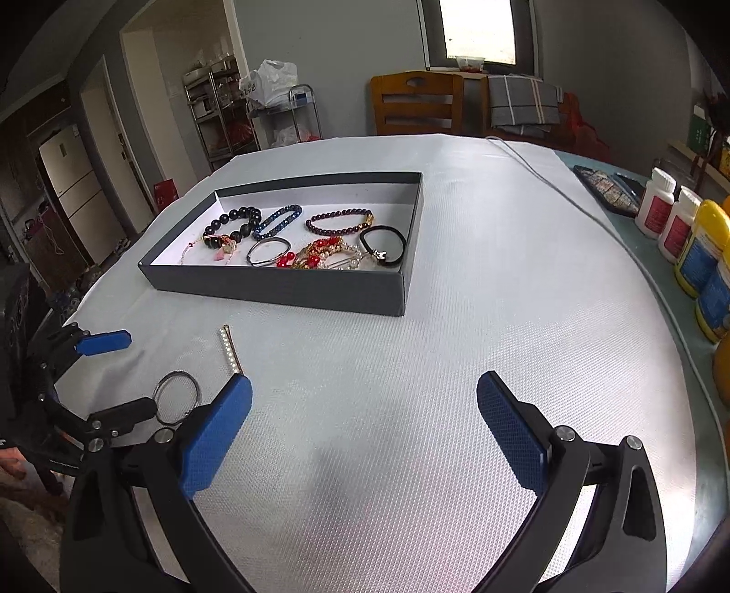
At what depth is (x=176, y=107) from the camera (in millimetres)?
1609

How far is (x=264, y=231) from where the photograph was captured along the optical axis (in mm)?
310

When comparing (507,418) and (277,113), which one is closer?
(507,418)

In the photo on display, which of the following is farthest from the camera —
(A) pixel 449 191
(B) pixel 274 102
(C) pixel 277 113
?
(C) pixel 277 113

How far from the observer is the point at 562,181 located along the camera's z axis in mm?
329

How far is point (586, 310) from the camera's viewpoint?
174 millimetres

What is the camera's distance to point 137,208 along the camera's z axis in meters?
2.361

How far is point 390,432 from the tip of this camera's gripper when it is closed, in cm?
4.3

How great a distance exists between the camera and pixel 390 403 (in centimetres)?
15.6

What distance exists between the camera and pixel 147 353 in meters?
0.207

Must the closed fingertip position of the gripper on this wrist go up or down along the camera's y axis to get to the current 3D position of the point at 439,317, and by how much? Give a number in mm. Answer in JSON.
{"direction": "up", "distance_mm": 23}

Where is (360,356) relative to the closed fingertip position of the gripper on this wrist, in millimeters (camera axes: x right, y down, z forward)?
(-2, 1, 53)

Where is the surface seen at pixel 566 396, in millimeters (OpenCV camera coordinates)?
(130, 61, 135)

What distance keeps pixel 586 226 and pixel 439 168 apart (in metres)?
0.231

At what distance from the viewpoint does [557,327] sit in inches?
6.70

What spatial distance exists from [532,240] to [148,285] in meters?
0.451

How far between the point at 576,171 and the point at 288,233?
1.593 ft

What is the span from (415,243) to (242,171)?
19.25 inches

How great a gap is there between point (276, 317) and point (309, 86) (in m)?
1.288

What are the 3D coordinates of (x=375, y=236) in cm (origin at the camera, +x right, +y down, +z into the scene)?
(1.4, -6.0, 26.7)

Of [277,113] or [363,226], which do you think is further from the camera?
[277,113]

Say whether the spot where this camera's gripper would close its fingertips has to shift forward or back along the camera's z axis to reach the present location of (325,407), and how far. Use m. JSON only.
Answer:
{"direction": "forward", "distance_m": 0.030}

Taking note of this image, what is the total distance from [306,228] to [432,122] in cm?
107.0

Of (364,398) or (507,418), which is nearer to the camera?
(507,418)

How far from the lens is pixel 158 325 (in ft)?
0.761

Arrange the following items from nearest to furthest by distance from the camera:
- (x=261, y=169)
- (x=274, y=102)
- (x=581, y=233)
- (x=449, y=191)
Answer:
(x=581, y=233), (x=449, y=191), (x=261, y=169), (x=274, y=102)

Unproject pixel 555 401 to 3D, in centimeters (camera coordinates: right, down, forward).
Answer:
(12.0, 6.3, 13.5)
